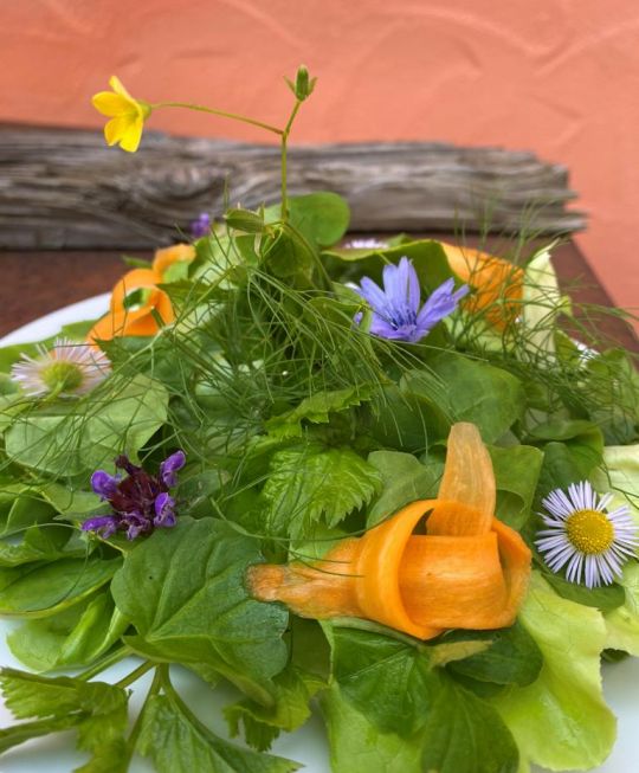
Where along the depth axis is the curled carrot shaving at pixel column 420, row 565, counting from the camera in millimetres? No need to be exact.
Approximately 346 mm.
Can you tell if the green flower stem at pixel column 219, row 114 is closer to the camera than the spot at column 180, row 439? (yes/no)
Yes.
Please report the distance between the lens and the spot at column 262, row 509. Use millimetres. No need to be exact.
Approximately 369 mm.
